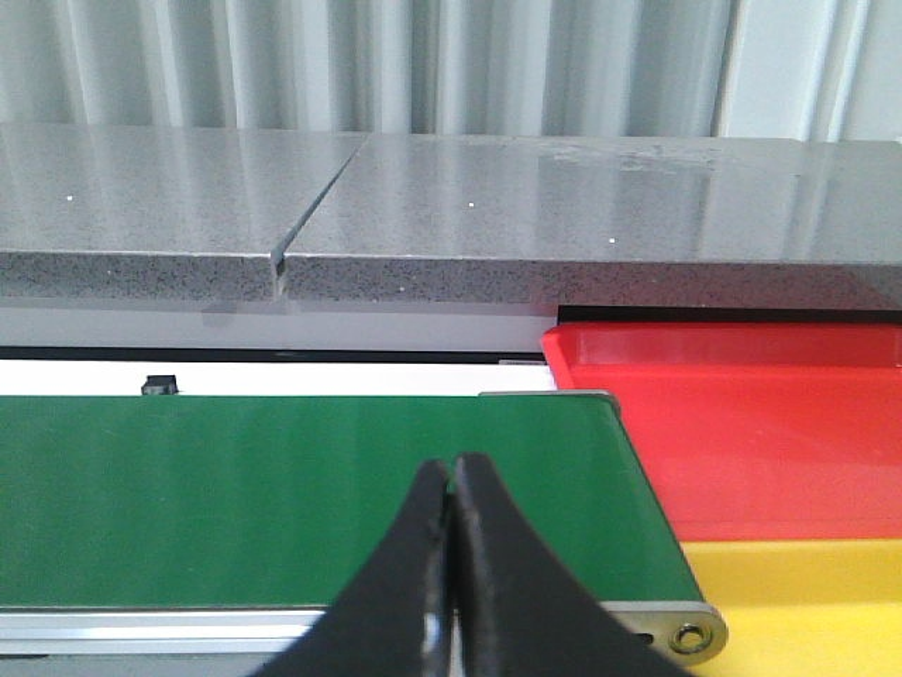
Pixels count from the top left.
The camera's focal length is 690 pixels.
distance, fingertips to the red tray @ x=747, y=425: 41.7 centimeters
left/right shift for the belt @ x=283, y=494: Left by 7.2 centimeters
the yellow tray @ x=804, y=600 in-plane fingertip correction: Right by 16.4 centimeters, down by 16.4 centimeters
the yellow tray @ x=804, y=600 ahead of fingertips along the gripper's pointing direction: 15.9 centimeters
the belt @ x=283, y=494 approach depth from the jaw tips: 15.6 centimeters
